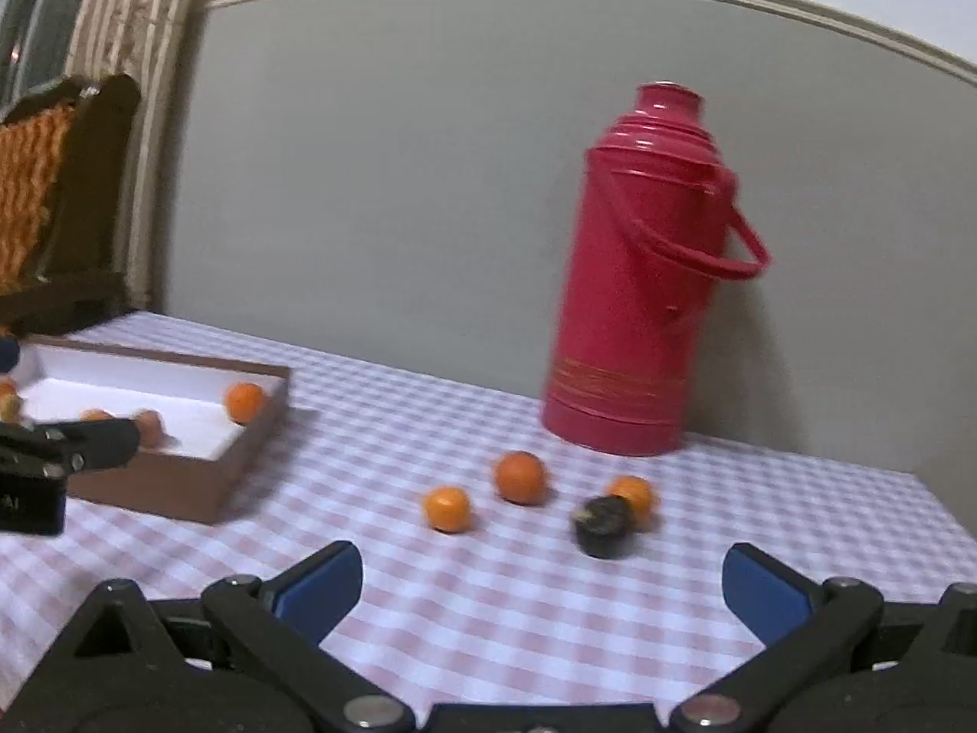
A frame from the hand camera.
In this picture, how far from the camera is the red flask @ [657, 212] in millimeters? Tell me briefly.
Around 486mm.

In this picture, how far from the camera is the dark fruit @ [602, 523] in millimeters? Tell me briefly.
Around 362mm.

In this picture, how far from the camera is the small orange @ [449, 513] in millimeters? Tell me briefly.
Around 359mm.

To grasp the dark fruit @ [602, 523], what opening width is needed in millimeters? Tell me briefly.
My estimate is 39mm.

